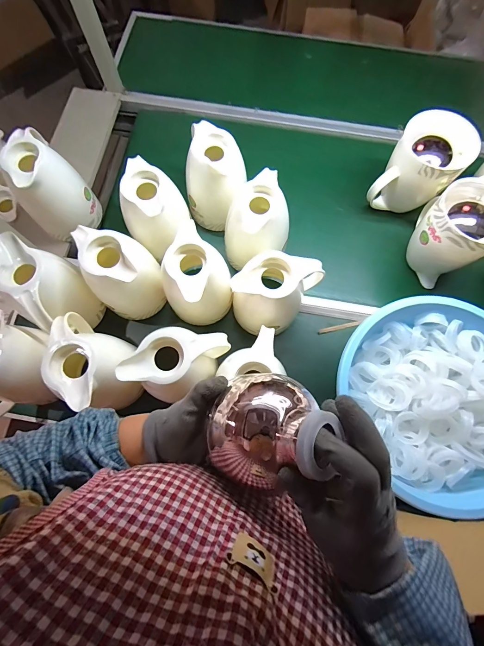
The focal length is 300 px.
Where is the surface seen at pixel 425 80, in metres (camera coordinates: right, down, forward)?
(0.591, -0.781, 0.971)

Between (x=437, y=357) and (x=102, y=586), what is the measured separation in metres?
0.62

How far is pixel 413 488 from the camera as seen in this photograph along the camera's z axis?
1.702 feet

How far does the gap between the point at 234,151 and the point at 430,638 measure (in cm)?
74.8

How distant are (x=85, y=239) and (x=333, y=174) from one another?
635 mm

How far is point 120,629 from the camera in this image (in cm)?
17.5

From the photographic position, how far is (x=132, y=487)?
0.27 metres

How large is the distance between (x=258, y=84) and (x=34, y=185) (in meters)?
0.81

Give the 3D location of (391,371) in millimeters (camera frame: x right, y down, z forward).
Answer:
(294, 95, 592)

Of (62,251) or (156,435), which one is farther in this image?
(62,251)

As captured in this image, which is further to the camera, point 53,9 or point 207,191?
point 53,9

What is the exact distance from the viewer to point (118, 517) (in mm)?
237

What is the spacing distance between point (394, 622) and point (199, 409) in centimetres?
24.2

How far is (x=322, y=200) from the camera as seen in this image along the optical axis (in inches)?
31.48

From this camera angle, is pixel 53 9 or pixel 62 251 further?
pixel 53 9

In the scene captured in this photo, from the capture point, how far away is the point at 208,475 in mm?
335

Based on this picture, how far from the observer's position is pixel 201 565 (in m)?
0.22

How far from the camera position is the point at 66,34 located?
6.051ft

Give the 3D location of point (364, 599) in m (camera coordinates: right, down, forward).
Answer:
(0.097, 0.217, 0.236)

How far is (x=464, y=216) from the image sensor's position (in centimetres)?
60.4

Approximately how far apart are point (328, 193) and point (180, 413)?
0.71 m

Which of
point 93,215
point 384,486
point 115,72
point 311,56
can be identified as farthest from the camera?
point 311,56

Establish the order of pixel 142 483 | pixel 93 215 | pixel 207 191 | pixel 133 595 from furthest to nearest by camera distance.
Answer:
pixel 93 215 → pixel 207 191 → pixel 142 483 → pixel 133 595
